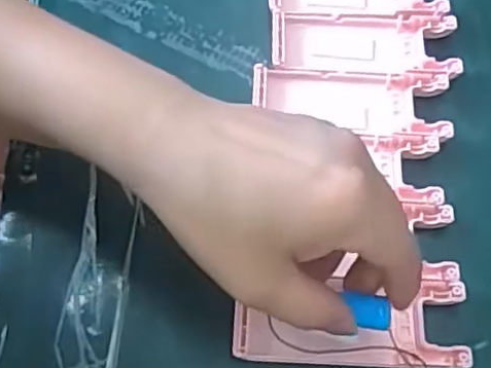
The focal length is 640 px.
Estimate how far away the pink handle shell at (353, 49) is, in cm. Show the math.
Edge pixels: (271, 57), (456, 61)
Physical span ≈ 10.6 cm
Apparent span = sqrt((456 - 271)^2 + (61 - 57)^2) = 185 px
Distance = focal length * physical span / apparent span = 640 * 10.6 / 185 = 36.7 cm
